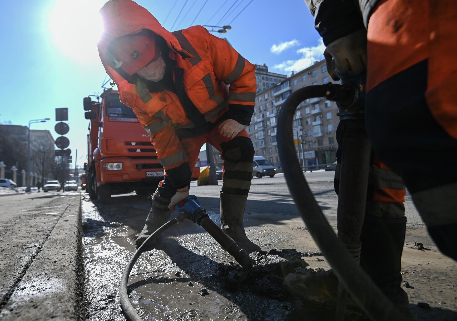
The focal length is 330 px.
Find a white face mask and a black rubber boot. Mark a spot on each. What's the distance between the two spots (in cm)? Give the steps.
White face mask: at (153, 70), depth ≈ 170.0 cm
Black rubber boot: at (235, 220), depth ≈ 178.2 cm
Difference in the image plane ≈ 89.7 cm
Depth difference = 178.2 − 170.0 = 8.2 cm
Total distance = √(difference in the image plane² + depth difference²) = √(89.7² + 8.2²) = 90.1 cm
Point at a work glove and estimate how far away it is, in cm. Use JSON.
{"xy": [347, 54], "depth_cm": 116.1}
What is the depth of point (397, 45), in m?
0.91
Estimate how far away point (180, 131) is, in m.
1.94
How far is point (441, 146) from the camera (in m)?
0.86
